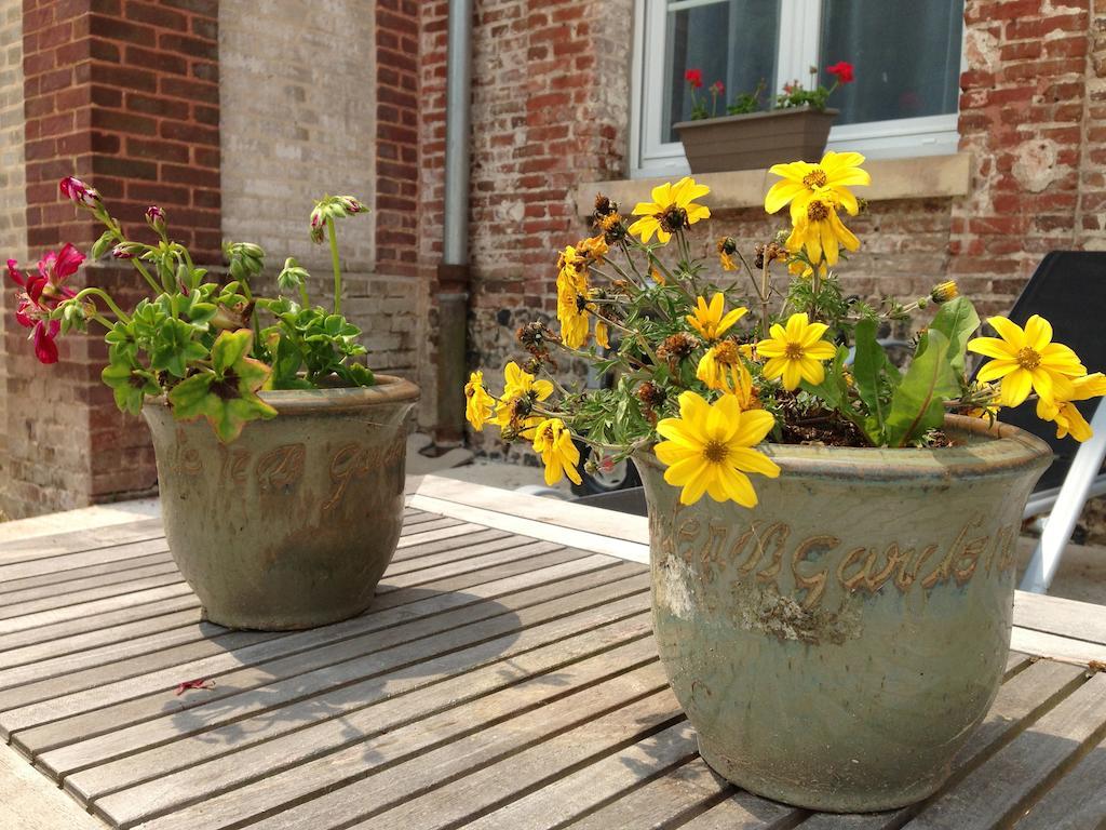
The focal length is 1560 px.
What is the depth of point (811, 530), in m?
0.914
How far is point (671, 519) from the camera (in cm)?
97.0
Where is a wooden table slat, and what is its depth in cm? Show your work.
Location: (265, 672)
Endpoints: (30, 751), (601, 557)
Apparent size = √((601 − 30)² + (751 − 557)²) = 603 px
Actual size ≈ 42.8 cm
Distance = focal length × actual size / apparent size = 1560 × 42.8 / 603 = 110.7 cm
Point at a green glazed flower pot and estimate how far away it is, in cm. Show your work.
Location: (843, 613)
Endpoints: (700, 749), (1032, 437)
Apparent size = √((1032 − 700)² + (749 − 437)²) = 456 px
Actual size ≈ 27.2 cm
Distance = focal length × actual size / apparent size = 1560 × 27.2 / 456 = 93.1 cm
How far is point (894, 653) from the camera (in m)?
0.921
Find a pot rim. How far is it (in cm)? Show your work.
Location: (913, 462)
Endpoints: (637, 458), (1052, 452)
Apparent size = √((1052 − 637)² + (458 − 452)²) = 415 px
Actual size ≈ 24.2 cm
Distance = focal length × actual size / apparent size = 1560 × 24.2 / 415 = 91.0 cm
